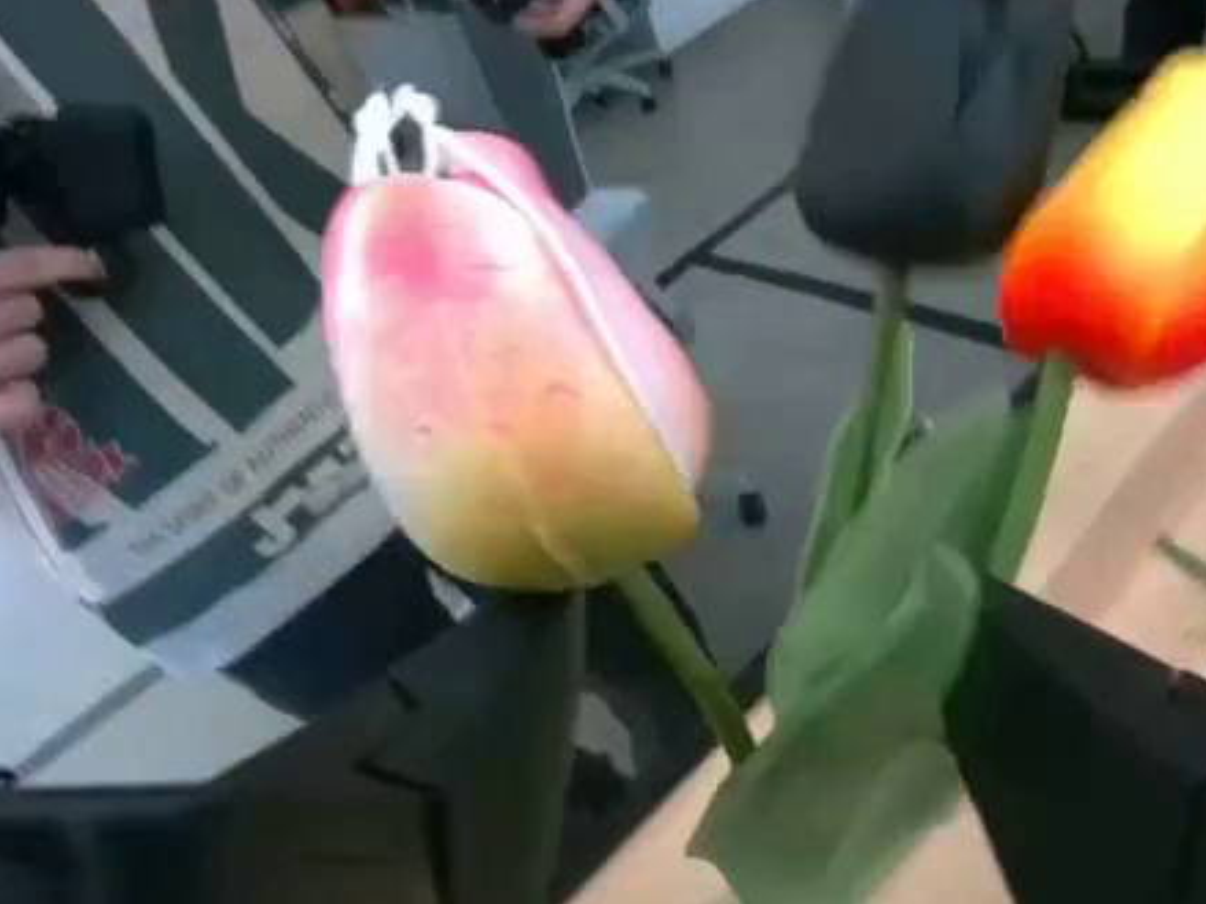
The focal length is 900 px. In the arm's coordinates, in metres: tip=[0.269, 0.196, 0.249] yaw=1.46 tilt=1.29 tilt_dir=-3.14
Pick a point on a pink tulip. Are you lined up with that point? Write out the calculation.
Pink tulip: pixel (515, 380)
Where the gripper would land, going straight down: (777, 606)
Gap right in the image ≈ -0.014 m
Gap up in the image ≈ -0.002 m
Image right, in the arm's axes = (cos(yaw), sin(yaw)) = (cos(1.46), sin(1.46)) = (0.111, 0.994)
Image up, in the arm's axes = (-sin(yaw), cos(yaw)) = (-0.994, 0.111)
Move = gap right × image right + gap up × image up = -0.014 × (0.111, 0.994) + (-0.002) × (-0.994, 0.111) = (0.000, -0.014) m
Goal = tip + move = (0.269, 0.196) + (0.000, -0.014) = (0.269, 0.182) m
Distance to move = √(0.000² + (-0.014)²) = 0.014 m
Lined up (within 0.02 m)? 0.014 < 0.02, so yes
